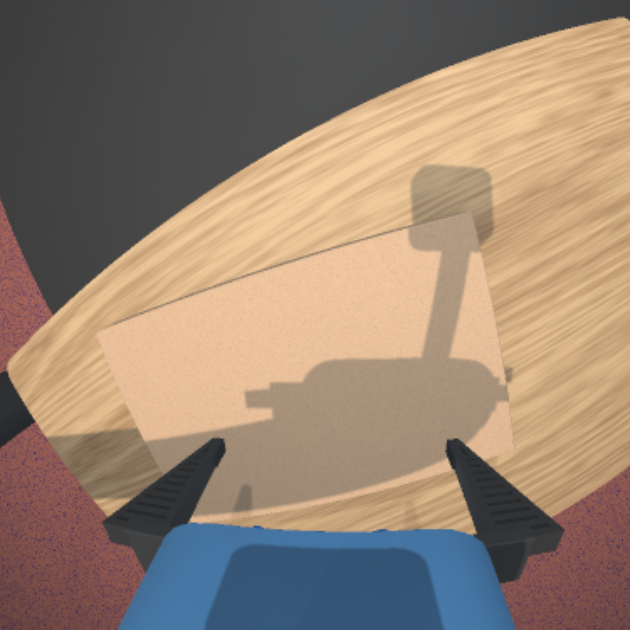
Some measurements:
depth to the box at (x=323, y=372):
23 centimeters
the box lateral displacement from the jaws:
left 1 centimeter
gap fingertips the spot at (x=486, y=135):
22 centimeters
